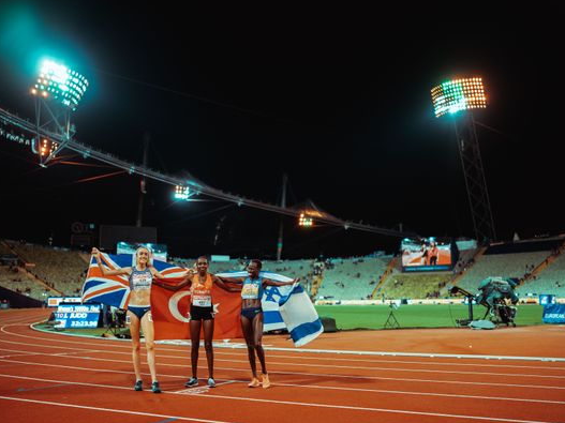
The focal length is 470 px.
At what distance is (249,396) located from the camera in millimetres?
6320

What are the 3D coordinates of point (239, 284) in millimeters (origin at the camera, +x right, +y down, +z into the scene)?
(-814, 1390, 8961)

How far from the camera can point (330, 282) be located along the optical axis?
227ft

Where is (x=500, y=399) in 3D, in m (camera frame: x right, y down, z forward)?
(2.78, 2.41, 5.90)

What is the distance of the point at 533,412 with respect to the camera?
5.18 meters

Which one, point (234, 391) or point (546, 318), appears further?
point (546, 318)

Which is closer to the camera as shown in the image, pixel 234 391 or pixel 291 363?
pixel 234 391

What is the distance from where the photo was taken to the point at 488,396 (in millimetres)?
6128

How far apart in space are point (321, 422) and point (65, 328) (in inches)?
750

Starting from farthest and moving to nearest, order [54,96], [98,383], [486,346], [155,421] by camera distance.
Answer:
[54,96], [486,346], [98,383], [155,421]

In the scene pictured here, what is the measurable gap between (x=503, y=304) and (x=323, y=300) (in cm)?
4286

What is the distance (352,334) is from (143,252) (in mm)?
12047

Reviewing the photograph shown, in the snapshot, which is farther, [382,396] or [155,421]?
[382,396]

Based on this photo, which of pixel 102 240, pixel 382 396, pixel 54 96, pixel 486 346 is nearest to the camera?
pixel 382 396

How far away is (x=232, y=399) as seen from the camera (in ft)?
20.1

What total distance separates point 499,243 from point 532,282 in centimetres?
1068

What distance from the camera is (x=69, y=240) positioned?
2649 inches

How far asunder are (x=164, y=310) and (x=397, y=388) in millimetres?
4628

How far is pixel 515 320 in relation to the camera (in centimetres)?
2326

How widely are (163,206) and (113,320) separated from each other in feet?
151

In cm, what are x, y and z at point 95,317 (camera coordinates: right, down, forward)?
(-856, 488, 2183)

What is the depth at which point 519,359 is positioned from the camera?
9828 mm

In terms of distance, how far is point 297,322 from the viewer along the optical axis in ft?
28.7
